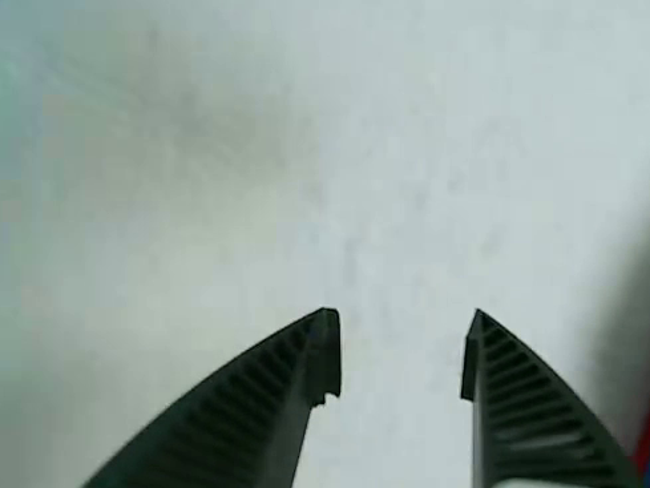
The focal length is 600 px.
(1) I'd like the distance from the camera to point (358, 21). I need it in centimetres. Number only.
Solution: 21.3
(2) the depth at point (282, 181) in centimetres? Number only.
Solution: 21.0
(3) camera to point (562, 467) distance pls
I need it in centimetres. Number only.
Solution: 8.2
(4) How much distance separates the camera from point (52, 1) in centimetres? Number only.
Solution: 21.0
(5) Estimate the distance that separates point (52, 1) and point (247, 101). I need it in centimetres. Number only.
Solution: 7.2
(6) Estimate depth: point (290, 193). I need it in centimetres. Number only.
Solution: 21.0
(7) How far from the camera would you say point (247, 101) is in centimetres? Number only.
Solution: 21.1
